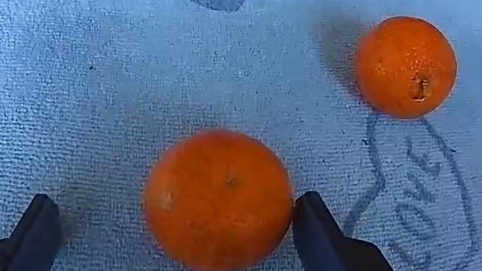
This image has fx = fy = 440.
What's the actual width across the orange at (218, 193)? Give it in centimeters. 3.8 centimeters
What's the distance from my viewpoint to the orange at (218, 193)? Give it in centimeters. 10.6 centimeters
